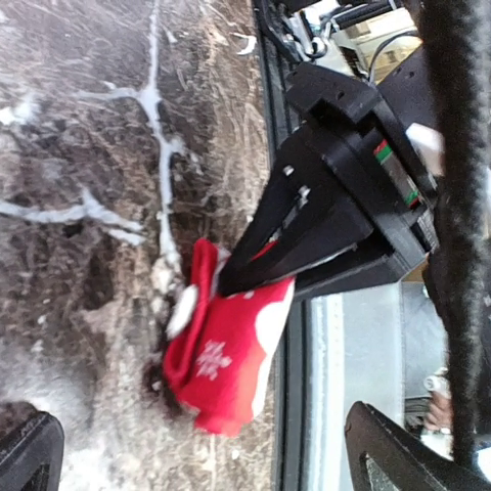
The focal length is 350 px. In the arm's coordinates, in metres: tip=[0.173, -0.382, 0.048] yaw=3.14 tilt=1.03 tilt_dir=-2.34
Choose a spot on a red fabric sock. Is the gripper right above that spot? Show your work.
Red fabric sock: pixel (217, 363)
Going straight down, the gripper lands at: (117, 408)
Offset right in the image ≈ 0.033 m
Offset up in the image ≈ 0.016 m
Image right, in the arm's axes = (cos(yaw), sin(yaw)) = (cos(3.14), sin(3.14)) = (-1.000, 0.002)
Image up, in the arm's axes = (-sin(yaw), cos(yaw)) = (-0.002, -1.000)
Move = offset right * image right + offset up * image up = 0.033 * (-1.000, 0.002) + 0.016 * (-0.002, -1.000) = (-0.033, -0.016) m
Goal = tip + move = (0.173, -0.382) + (-0.033, -0.016) = (0.140, -0.398) m
Distance to move = sqrt((-0.033)^2 + (-0.016)^2) = 0.037 m
Lined up (within 0.02 m)? 0.037 >= 0.02, so no
